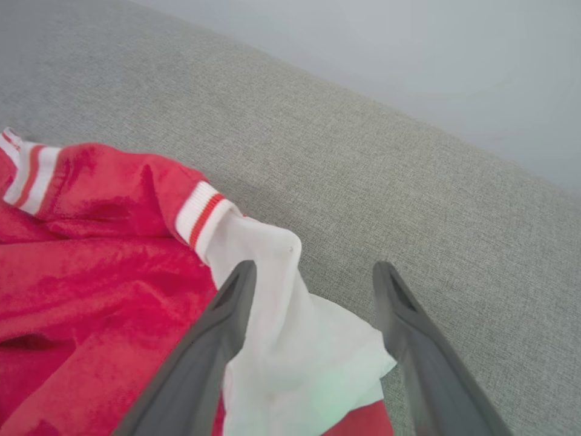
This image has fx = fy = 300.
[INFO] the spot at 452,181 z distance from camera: 0.225m
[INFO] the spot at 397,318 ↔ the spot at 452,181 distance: 0.181m
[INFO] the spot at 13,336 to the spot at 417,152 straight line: 0.275m
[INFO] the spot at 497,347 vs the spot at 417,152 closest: The spot at 497,347
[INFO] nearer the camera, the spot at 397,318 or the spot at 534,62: The spot at 397,318
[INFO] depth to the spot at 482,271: 0.189m
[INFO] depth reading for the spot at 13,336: 0.142m
